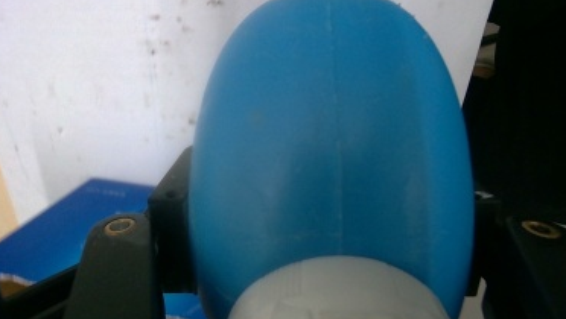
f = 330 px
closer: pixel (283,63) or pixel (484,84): pixel (283,63)
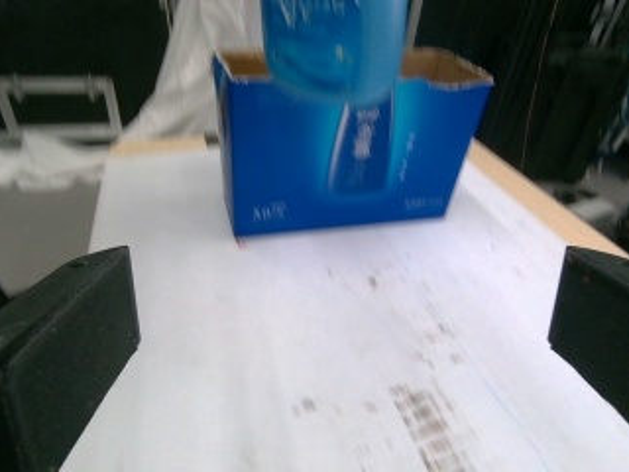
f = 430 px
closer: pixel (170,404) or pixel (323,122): pixel (170,404)
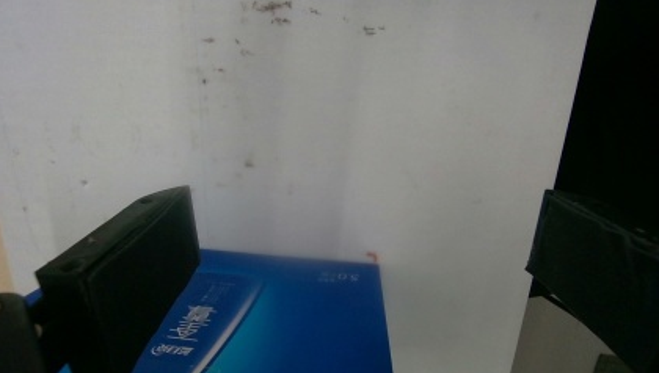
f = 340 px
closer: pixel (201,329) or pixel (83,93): pixel (201,329)
